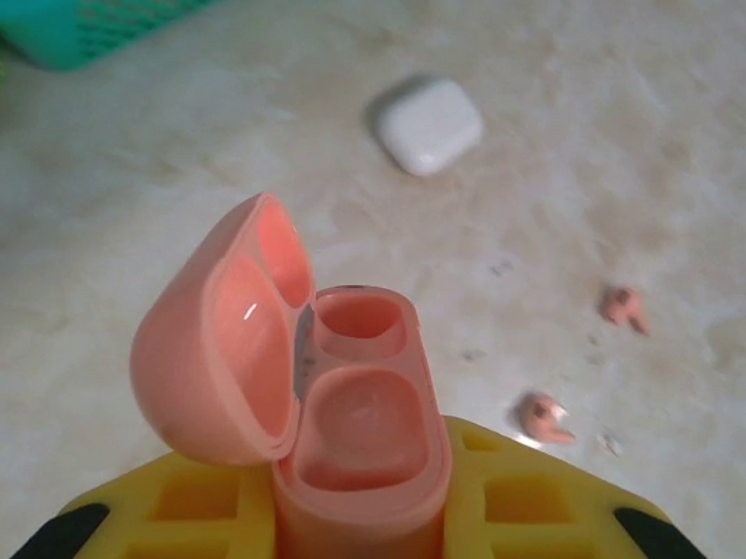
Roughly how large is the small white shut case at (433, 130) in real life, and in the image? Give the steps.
Actual size ≈ 4.5 cm
Edge pixels: (406, 94), (455, 159)
Size in pixels = sqrt((455 - 406)^2 + (159 - 94)^2) = 81 px
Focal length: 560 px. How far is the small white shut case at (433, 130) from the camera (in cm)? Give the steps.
Distance from the camera = focal length * actual size / size in pixels = 560 * 4.5 / 81 = 31.1 cm
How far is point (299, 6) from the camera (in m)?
0.321
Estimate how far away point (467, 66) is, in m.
0.345
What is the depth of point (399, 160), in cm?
30.2
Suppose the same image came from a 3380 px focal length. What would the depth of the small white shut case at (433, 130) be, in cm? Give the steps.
Distance from the camera = focal length * actual size / size in pixels = 3380 * 4.5 / 81 = 187.8 cm
